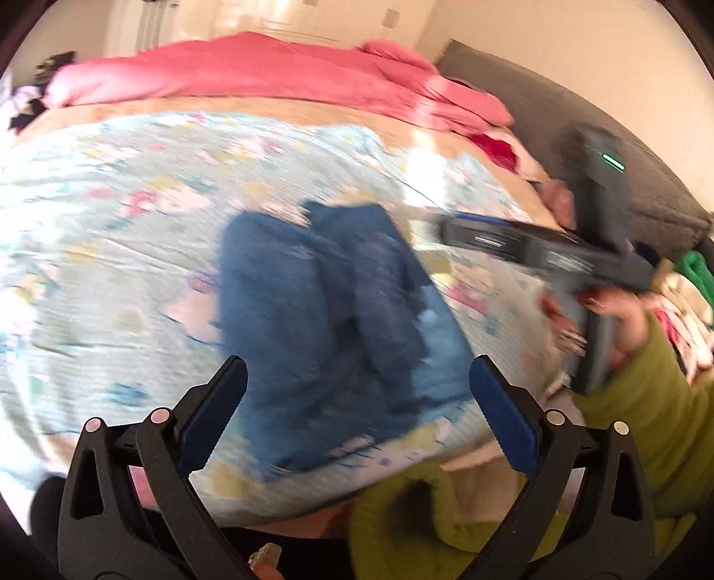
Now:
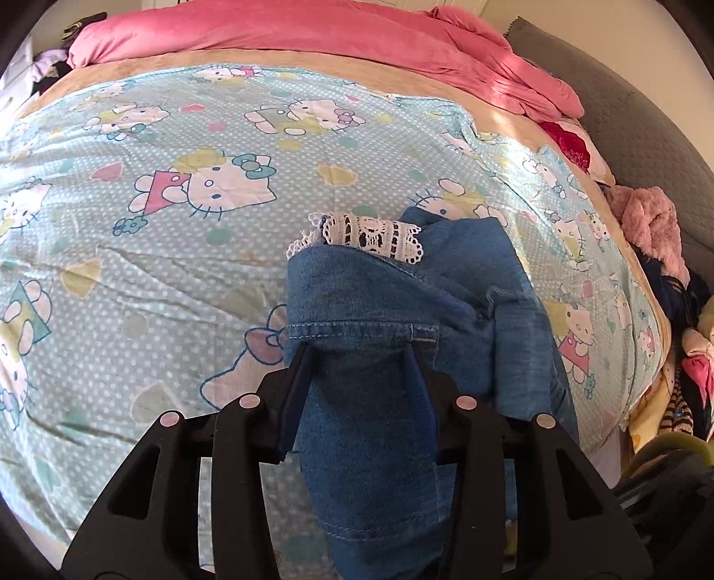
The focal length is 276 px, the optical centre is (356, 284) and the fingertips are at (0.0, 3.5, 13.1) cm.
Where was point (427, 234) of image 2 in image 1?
[316, 214]
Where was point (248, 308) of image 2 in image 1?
[195, 265]
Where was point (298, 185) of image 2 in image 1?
[230, 196]
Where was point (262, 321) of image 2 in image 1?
[203, 271]
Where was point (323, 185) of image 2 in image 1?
[248, 195]
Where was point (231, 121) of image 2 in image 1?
[185, 156]
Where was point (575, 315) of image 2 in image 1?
[469, 272]
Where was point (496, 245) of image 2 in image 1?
[368, 216]
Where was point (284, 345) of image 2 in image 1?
[217, 283]
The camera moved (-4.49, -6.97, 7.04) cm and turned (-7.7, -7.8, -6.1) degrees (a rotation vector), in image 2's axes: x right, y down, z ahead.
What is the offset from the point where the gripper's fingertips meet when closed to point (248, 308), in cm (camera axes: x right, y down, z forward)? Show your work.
In image 1: (195, 265)
Lens distortion: too large to triangulate
Estimated depth ≈ 14.0 cm
Right of the camera ≈ -5.8 cm
Down from the camera ≈ 1.3 cm
Offset = (right, down, depth) − fingertips = (-5.8, 1.3, 14.0) − (0.0, 3.5, 13.1) = (-5.8, -2.2, 0.9) cm
Between the fingers? no
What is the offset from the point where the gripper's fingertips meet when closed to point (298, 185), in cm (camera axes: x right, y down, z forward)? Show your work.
In image 1: (230, 196)
Lens distortion: too large to triangulate
Estimated depth ≈ 19.9 cm
Right of the camera ≈ -4.5 cm
Down from the camera ≈ -7.7 cm
Offset = (right, down, depth) − fingertips = (-4.5, -7.7, 19.9) − (0.0, 3.5, 13.1) = (-4.5, -11.2, 6.8) cm
Between the fingers? no
